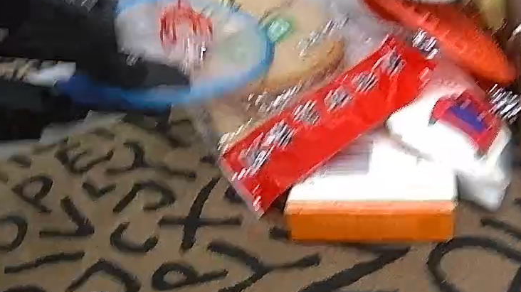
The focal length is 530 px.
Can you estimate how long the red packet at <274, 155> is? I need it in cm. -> 10.0 cm.
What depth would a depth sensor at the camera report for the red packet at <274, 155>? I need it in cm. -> 22.6 cm.
